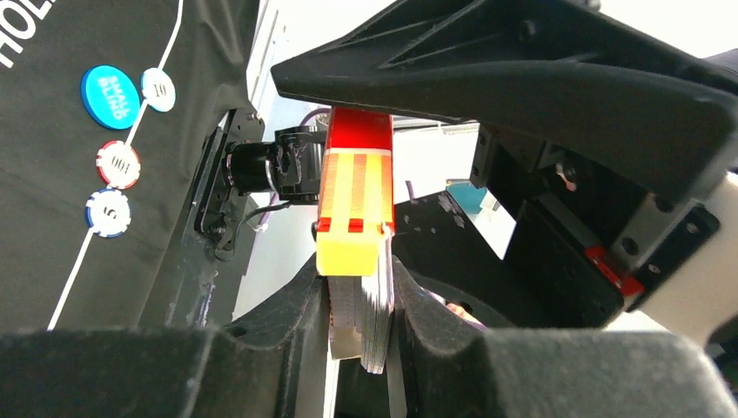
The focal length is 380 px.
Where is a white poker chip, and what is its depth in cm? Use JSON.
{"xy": [106, 208], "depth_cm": 30.2}
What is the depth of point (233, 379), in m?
0.05
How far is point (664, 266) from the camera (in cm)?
11.6
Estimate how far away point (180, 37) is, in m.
0.39
